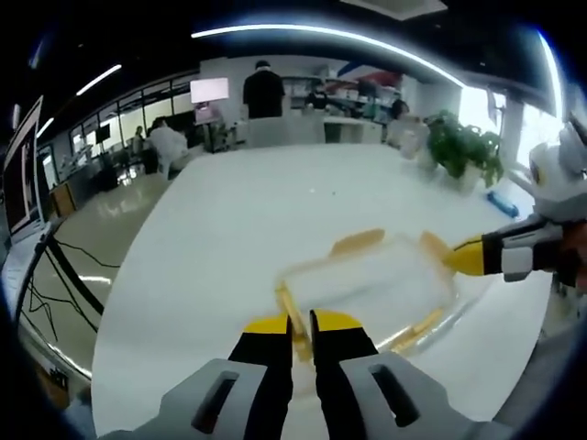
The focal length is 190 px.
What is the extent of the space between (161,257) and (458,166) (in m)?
0.926

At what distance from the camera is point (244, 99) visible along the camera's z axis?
1841 mm

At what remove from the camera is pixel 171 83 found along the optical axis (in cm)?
305.7

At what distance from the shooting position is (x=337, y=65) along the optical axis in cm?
372.4

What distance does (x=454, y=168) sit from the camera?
544mm

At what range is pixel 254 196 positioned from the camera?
0.483 meters

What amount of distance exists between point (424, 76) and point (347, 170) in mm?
5825

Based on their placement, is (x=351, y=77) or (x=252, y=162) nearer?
(x=252, y=162)

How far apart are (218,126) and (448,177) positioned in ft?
13.806

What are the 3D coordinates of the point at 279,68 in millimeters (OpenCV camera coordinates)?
(-464, -3555, 3505)

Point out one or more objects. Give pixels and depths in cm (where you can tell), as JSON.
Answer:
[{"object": "white table", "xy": [249, 228], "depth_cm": 36.9}, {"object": "clear plastic food container", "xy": [366, 283]}]

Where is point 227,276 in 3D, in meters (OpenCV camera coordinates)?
(-0.107, 0.084, 0.271)

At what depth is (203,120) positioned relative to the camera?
7.212 feet

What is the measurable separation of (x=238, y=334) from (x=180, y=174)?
0.718m

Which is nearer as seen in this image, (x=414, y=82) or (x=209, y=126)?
(x=209, y=126)

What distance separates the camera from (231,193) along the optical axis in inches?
19.65

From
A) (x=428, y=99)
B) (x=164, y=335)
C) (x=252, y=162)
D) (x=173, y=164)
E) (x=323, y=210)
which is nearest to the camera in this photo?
(x=164, y=335)

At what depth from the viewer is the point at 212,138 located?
2.602m
